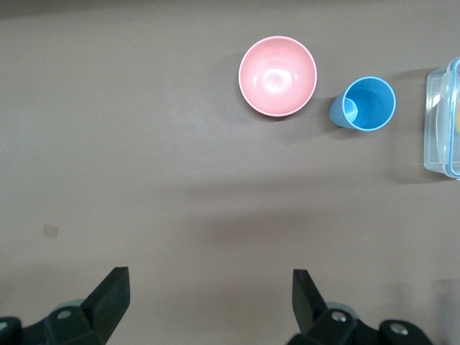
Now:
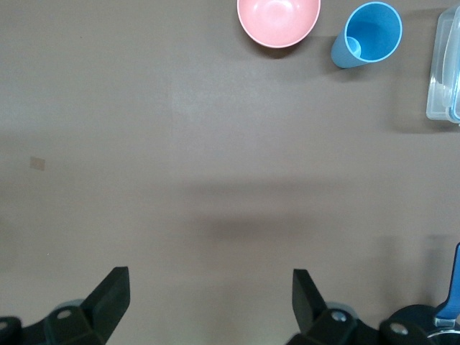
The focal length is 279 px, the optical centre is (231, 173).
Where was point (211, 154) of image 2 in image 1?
[220, 213]
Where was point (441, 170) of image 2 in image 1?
[443, 217]
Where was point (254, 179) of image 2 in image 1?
[262, 235]
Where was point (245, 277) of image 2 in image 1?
[259, 331]
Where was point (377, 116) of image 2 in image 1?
[377, 169]
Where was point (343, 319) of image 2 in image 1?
on the gripper
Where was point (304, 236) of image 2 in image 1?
hidden
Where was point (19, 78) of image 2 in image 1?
[32, 151]
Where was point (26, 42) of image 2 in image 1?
[39, 118]
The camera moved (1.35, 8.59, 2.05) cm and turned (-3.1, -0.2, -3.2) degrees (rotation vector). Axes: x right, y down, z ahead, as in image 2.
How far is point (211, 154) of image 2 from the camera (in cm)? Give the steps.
Same point in image 1: (220, 213)
Lens distortion: small
With the camera's turn undone = (220, 213) rotated by (3.1, 0.2, 3.2) degrees = (219, 197)
Disparity in y = 197 - 154 = 43 px
Pixels from centre = 197 - 173 = 24 px
Depth = (focal length × move down - pixels from centre × move ahead) / disparity = (279 × 8.59 - 24 × 2.05) / 43 = (2396.61 - 49.2) / 43 = 2347.41 / 43 = 54.6 cm
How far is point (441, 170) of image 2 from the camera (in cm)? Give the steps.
Same point in image 1: (443, 217)
Lens distortion: small
With the camera's turn undone = (443, 217) rotated by (3.1, 0.2, 3.2) degrees = (440, 213)
Disparity in y = 213 - 170 = 43 px
Pixels from centre = 213 - 173 = 40 px
Depth = (focal length × move down - pixels from centre × move ahead) / disparity = (279 × 8.59 - 40 × 2.05) / 43 = (2396.61 - 82) / 43 = 2314.61 / 43 = 53.8 cm
